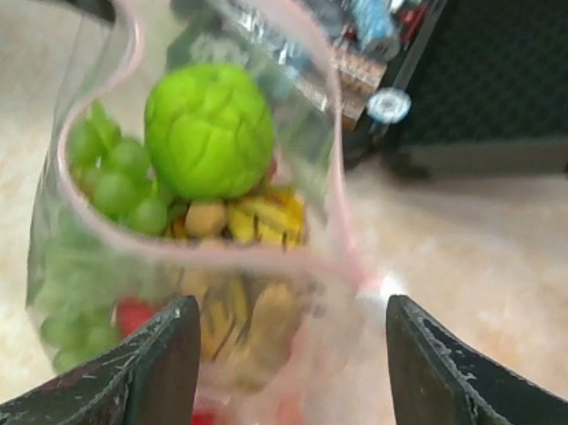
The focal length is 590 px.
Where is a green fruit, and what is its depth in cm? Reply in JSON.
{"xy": [205, 108], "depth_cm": 27.0}
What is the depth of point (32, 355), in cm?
43.7
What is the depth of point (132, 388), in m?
0.090
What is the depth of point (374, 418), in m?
0.468
